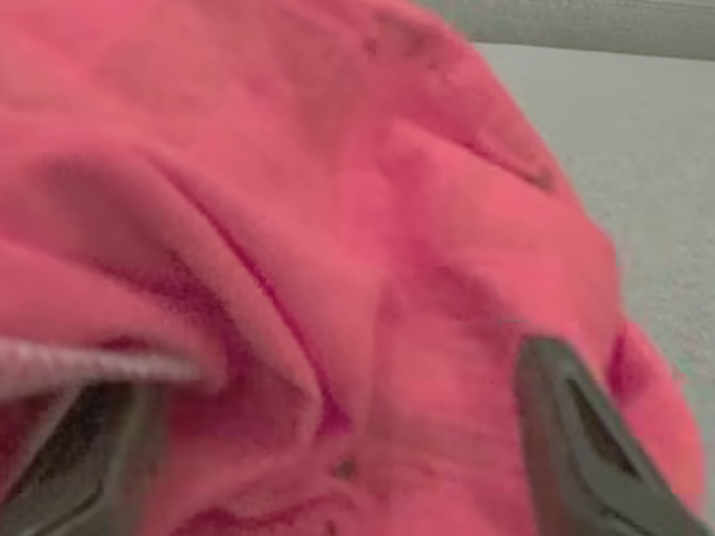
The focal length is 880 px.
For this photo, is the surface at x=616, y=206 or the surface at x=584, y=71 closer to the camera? the surface at x=616, y=206
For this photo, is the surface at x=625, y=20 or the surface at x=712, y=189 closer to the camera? the surface at x=712, y=189
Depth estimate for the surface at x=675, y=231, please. 37.3 centimeters
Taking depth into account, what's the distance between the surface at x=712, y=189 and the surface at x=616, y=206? 7.1 centimeters
